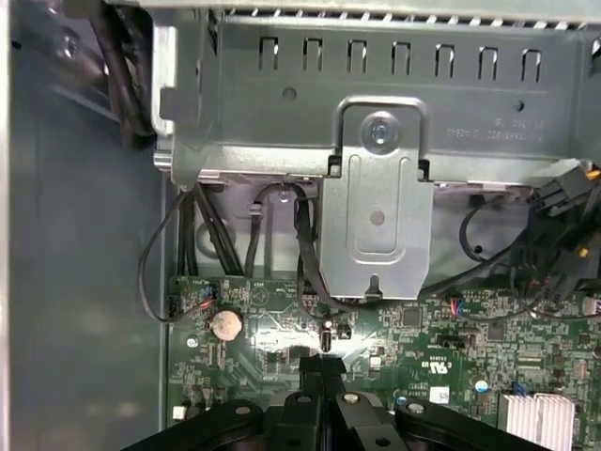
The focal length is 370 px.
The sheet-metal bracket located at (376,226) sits 16.5 centimeters from the camera.
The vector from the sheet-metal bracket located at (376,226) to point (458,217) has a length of 12.5 centimeters.
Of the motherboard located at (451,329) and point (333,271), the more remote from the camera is the motherboard located at (451,329).
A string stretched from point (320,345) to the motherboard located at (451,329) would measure 9.0 centimeters.
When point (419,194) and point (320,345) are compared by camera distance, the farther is point (320,345).
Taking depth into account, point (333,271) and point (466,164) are 7.6 centimeters apart.
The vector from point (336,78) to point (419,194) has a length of 6.3 centimeters.
